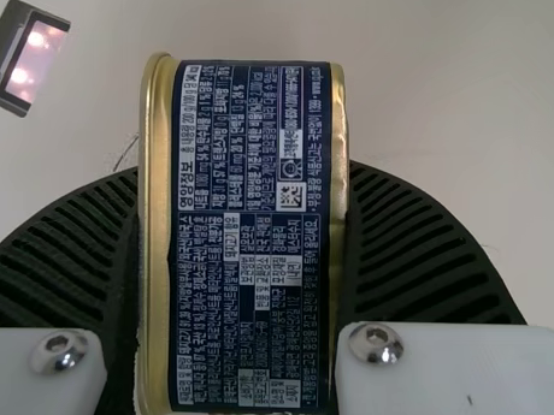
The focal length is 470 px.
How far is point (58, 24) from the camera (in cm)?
27.2
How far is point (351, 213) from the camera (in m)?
0.108
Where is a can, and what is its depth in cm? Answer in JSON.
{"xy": [243, 165], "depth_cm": 10.6}
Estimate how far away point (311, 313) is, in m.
0.103
